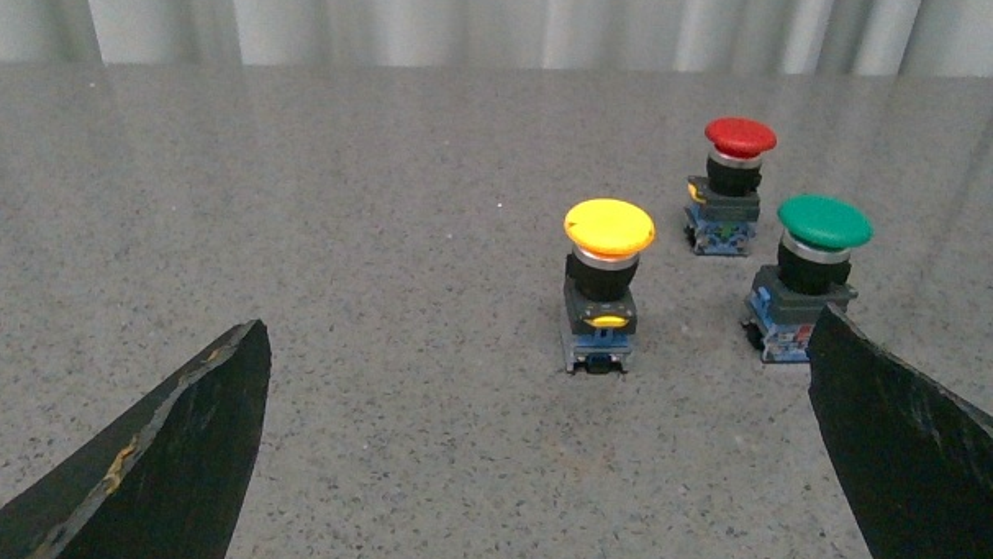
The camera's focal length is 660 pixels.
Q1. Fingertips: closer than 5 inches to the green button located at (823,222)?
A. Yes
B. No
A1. B.

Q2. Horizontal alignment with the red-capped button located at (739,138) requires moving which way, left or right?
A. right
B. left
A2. A.

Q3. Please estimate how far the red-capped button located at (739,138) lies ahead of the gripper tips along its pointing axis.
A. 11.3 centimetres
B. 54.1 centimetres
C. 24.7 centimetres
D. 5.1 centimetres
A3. C.

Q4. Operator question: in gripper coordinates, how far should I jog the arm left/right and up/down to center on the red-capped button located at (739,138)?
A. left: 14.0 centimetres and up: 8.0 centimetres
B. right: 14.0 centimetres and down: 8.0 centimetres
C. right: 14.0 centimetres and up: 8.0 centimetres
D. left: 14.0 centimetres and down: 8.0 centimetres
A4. B.

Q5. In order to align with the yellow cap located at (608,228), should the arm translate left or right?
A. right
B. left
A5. A.

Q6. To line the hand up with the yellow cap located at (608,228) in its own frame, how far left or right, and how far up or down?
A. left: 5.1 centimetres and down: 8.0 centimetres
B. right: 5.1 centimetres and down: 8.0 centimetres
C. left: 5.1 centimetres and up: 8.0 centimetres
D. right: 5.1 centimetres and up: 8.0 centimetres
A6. B.

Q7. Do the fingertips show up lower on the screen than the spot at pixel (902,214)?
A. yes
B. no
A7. A.

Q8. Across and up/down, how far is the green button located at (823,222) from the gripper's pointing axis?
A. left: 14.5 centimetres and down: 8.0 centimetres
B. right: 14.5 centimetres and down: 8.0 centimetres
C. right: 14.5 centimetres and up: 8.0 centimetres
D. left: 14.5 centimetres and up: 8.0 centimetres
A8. B.

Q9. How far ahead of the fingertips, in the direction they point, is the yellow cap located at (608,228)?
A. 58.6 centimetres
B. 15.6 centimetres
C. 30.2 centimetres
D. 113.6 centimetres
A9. B.

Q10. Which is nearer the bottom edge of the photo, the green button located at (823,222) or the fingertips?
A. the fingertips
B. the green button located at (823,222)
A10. A.

